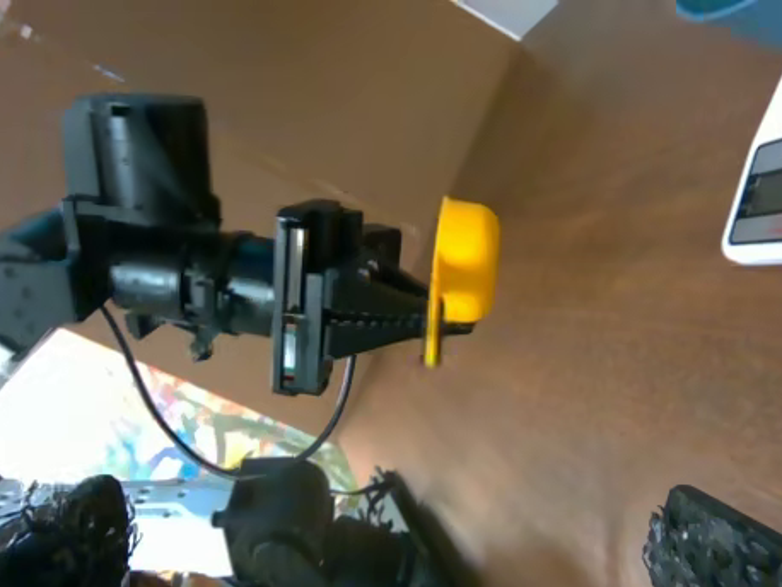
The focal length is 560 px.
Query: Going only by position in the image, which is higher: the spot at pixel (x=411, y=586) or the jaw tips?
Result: the jaw tips
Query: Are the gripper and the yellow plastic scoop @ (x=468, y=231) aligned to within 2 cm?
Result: no
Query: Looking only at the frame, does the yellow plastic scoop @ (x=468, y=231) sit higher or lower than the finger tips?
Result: higher
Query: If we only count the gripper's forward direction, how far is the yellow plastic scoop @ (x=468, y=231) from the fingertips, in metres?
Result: 0.181 m
